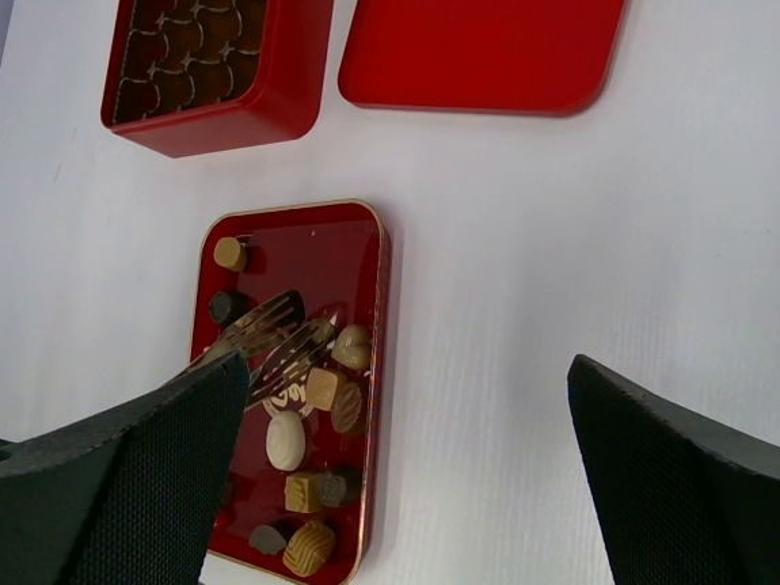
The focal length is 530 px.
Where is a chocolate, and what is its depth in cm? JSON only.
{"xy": [339, 486], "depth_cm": 31.7}
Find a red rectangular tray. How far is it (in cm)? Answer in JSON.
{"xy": [280, 106], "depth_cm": 36.5}
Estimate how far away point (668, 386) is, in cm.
25.4
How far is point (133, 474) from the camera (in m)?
0.090
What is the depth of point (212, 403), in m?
0.124
